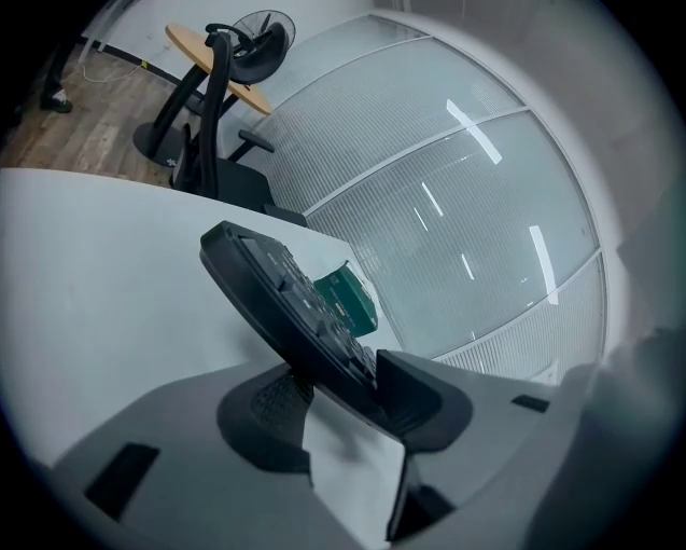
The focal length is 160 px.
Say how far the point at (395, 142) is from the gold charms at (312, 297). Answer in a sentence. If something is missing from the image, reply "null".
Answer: null
